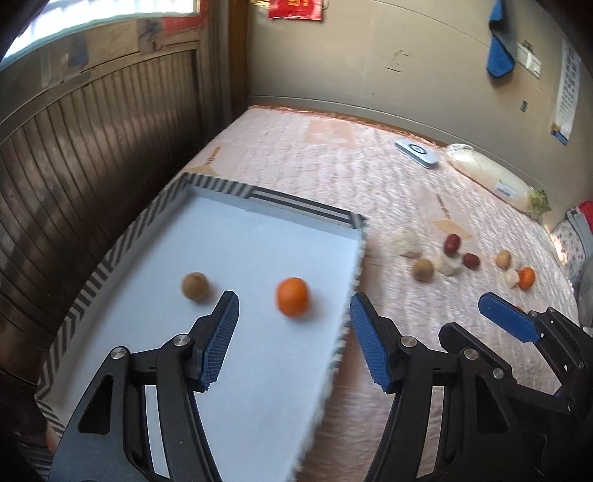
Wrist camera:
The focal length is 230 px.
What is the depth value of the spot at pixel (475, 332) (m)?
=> approximately 0.176 m
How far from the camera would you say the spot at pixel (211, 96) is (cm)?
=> approximately 51.9 cm
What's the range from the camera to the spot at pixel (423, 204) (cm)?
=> approximately 30.5 cm
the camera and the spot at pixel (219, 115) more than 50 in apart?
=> no
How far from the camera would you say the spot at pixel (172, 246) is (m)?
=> approximately 0.221 m
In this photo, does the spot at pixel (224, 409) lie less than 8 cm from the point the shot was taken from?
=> no
